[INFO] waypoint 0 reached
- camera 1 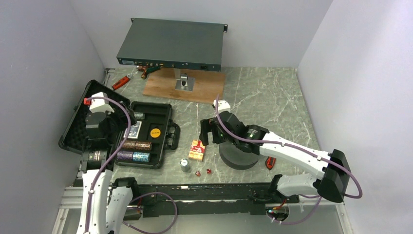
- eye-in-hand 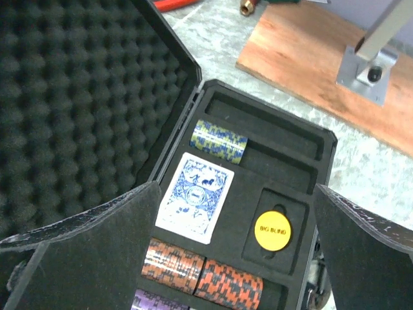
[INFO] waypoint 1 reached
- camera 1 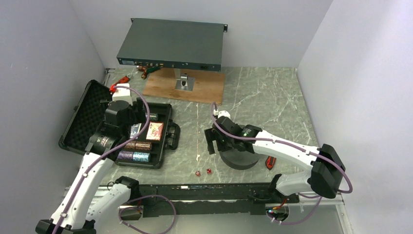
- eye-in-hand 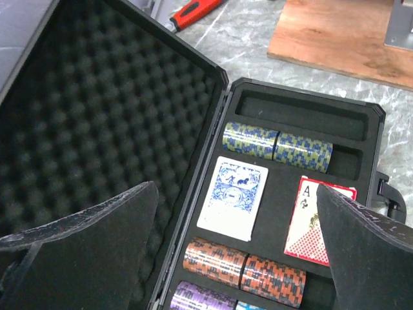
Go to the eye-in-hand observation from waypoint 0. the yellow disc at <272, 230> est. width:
1.9 inches
